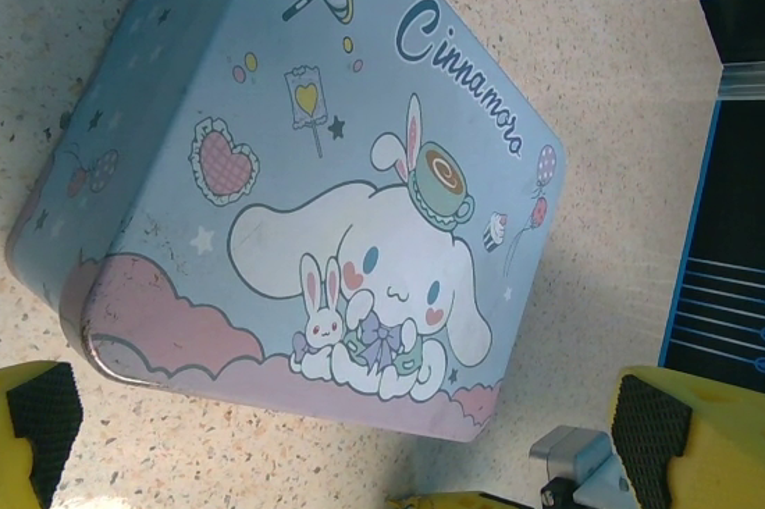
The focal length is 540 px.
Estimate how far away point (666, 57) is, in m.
0.55
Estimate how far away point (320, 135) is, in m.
0.14
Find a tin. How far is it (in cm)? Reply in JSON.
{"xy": [306, 180], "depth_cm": 13.7}
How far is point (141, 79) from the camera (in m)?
0.13
